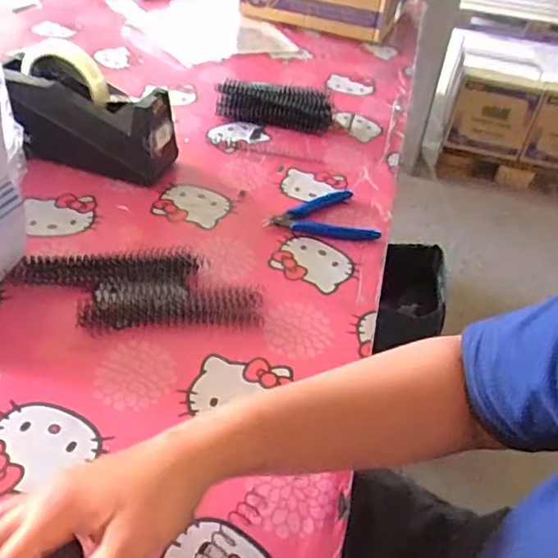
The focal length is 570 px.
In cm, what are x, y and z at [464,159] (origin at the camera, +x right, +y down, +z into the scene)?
(72.6, -46.8, 224.1)

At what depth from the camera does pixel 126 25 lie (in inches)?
40.34

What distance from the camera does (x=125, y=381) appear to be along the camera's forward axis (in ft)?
1.463

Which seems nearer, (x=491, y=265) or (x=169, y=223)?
(x=169, y=223)

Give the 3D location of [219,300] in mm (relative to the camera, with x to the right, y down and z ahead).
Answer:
(-53, 19, 505)

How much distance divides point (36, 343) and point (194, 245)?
0.178 metres

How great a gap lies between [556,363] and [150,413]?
27.8 centimetres

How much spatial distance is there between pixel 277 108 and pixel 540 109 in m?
1.748

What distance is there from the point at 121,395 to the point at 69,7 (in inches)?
34.86

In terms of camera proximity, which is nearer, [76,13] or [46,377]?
[46,377]

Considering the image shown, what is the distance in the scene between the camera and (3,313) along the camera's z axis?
0.481 meters

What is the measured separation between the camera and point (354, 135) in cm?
80.6

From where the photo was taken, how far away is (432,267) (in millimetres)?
1450

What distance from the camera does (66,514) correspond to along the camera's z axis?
26.7 cm

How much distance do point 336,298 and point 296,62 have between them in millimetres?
581

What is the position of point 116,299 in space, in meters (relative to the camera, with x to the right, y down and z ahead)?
(-0.144, 0.018, 0.504)

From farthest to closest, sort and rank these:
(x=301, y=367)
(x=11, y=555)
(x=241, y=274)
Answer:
(x=241, y=274), (x=301, y=367), (x=11, y=555)

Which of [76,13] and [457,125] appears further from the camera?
[457,125]

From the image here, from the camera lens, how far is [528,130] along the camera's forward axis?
2166mm

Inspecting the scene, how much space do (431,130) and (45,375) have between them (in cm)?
236.6

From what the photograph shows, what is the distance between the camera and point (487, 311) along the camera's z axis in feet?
6.217

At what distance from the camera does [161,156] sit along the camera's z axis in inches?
25.11

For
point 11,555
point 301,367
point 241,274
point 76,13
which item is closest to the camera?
point 11,555
